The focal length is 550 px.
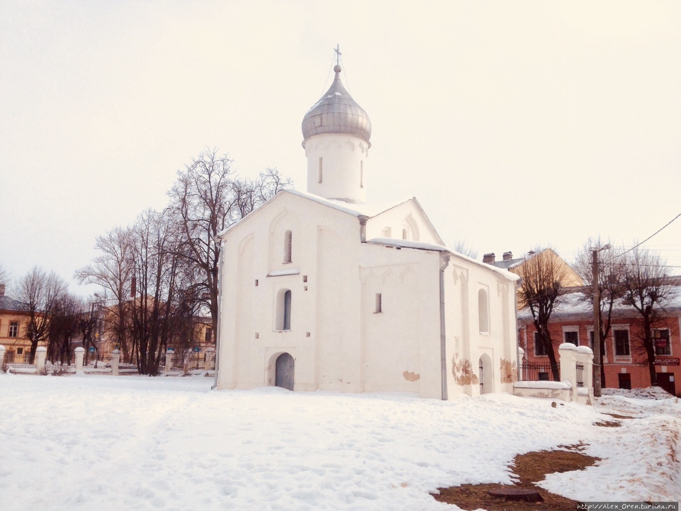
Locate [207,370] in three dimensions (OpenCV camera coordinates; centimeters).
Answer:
(-793, 686, 3300)

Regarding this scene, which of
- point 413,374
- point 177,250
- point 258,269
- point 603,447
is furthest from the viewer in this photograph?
point 177,250

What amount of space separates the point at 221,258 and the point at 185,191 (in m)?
7.14

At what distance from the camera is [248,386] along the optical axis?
18781mm

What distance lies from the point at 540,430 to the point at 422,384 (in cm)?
436

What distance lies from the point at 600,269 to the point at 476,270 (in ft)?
51.1

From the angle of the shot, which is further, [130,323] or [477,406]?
[130,323]

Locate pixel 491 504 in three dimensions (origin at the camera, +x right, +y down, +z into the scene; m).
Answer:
(1.76, 2.89, 6.44)

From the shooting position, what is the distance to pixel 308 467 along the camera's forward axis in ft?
24.3

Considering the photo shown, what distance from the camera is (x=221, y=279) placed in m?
20.5

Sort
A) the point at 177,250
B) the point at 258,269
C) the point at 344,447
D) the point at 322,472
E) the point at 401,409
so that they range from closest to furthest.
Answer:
the point at 322,472 < the point at 344,447 < the point at 401,409 < the point at 258,269 < the point at 177,250

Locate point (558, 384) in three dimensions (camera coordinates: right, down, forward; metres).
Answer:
(6.99, 4.14, 17.78)

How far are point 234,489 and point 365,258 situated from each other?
36.9 ft

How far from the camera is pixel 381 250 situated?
671 inches

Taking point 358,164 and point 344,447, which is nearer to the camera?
point 344,447

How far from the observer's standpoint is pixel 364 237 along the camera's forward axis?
17406mm

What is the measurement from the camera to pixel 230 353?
19312 mm

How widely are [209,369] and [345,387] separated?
2099cm

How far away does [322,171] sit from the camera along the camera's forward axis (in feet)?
71.7

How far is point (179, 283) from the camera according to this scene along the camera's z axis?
1039 inches

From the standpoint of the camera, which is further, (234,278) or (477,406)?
(234,278)

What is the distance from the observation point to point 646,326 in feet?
89.5

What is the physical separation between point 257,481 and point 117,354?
89.9 feet
